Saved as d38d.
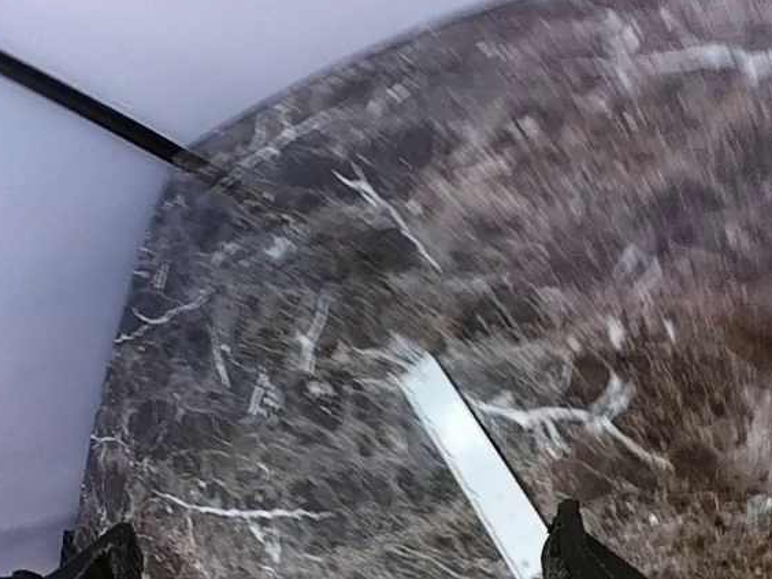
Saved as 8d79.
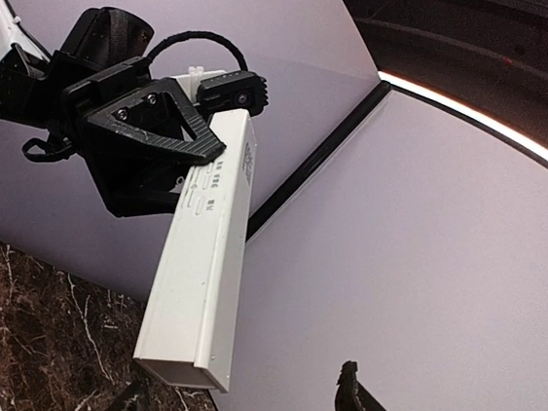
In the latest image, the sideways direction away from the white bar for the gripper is right.
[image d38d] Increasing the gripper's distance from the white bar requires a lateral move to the left.
